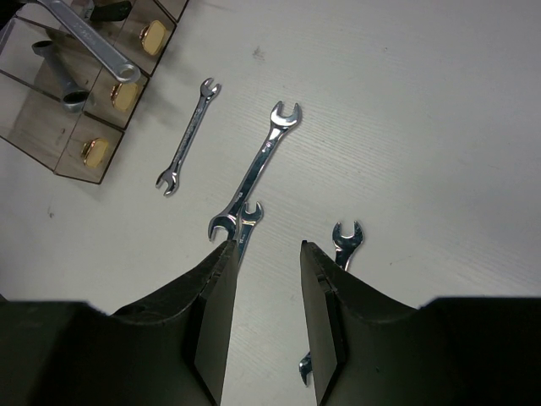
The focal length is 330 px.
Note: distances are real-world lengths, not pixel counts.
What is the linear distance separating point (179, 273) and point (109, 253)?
0.354 feet

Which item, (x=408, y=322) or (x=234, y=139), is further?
(x=234, y=139)

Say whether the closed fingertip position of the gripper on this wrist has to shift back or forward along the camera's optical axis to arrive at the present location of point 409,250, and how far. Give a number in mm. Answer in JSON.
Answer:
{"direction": "forward", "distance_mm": 146}

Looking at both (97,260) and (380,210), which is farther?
(97,260)

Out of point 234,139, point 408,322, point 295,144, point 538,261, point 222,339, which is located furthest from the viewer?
point 234,139

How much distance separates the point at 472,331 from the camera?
31 millimetres

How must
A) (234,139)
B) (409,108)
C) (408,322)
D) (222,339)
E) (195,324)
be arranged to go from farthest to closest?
(234,139) > (409,108) > (222,339) > (195,324) > (408,322)

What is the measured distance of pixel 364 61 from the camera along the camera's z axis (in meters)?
0.34

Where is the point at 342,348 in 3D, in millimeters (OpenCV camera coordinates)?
(15, 29, 65)

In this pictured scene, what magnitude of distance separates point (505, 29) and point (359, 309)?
0.35 meters

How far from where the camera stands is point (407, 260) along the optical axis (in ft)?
0.96

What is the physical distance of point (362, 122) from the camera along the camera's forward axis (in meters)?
0.33

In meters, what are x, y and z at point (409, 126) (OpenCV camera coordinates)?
(0.134, -0.071, 0.312)

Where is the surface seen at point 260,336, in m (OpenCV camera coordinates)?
(-0.007, 0.133, 0.329)

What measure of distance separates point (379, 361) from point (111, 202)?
1.425ft

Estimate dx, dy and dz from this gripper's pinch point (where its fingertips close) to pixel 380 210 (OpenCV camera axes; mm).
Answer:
(105, -13, 160)

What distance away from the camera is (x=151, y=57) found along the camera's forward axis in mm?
422

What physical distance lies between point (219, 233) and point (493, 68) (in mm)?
305

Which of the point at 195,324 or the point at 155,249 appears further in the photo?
the point at 155,249

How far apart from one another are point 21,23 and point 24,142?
22.6 cm

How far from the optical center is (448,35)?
31.2 centimetres

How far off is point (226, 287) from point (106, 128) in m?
0.36

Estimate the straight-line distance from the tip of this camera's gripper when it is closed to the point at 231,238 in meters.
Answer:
0.21

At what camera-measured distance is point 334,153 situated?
33.4 cm

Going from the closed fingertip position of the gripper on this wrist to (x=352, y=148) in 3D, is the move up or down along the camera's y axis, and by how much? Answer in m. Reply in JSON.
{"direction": "up", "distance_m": 0.073}

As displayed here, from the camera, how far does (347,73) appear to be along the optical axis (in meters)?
0.34

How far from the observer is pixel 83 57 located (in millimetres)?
488
